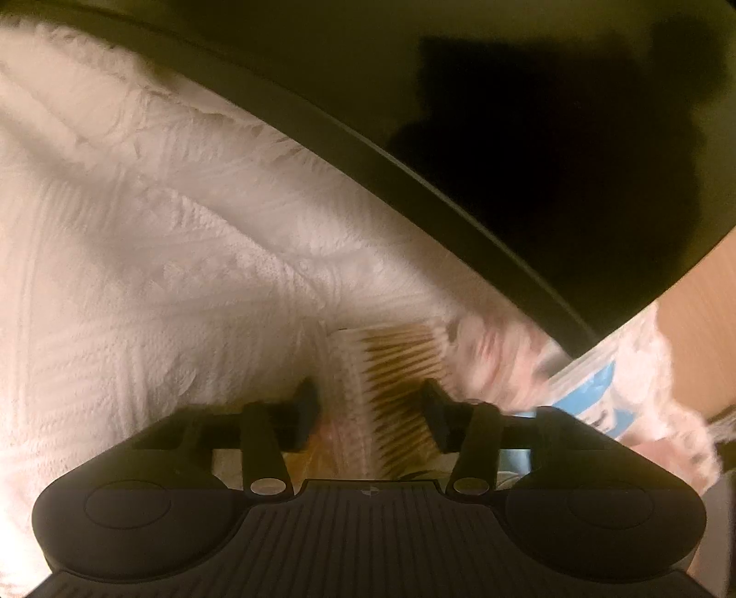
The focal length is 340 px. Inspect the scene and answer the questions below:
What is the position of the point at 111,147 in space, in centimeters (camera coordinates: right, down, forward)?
(-13.9, -8.3, 13.2)

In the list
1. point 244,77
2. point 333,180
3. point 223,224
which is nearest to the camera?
point 244,77

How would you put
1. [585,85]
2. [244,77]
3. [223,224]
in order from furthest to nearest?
[223,224], [244,77], [585,85]

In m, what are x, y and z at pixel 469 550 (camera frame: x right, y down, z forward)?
(0.017, 0.042, 0.044)

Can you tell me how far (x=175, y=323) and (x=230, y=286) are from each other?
3.2 cm

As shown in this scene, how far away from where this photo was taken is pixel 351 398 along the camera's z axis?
13.6cm

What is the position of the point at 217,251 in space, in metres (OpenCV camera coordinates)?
(-0.068, -0.023, 0.144)

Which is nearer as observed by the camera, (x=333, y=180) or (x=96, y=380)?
(x=96, y=380)

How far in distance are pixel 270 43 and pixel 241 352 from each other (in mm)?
125

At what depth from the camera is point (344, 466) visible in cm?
12.3

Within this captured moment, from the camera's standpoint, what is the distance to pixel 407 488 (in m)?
0.061

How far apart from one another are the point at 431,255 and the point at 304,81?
0.120 metres

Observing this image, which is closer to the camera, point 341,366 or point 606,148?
point 606,148

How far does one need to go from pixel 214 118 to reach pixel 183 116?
20 mm

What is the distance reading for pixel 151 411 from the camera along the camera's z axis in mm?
100

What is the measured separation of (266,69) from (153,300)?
0.327 ft

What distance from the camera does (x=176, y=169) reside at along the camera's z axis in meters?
0.152

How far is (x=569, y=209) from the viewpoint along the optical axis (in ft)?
0.351

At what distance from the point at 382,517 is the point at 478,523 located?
18 mm

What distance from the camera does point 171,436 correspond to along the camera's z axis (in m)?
0.072

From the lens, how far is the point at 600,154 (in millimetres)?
90

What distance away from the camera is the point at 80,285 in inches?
3.69

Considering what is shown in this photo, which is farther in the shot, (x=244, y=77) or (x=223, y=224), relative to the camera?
(x=223, y=224)
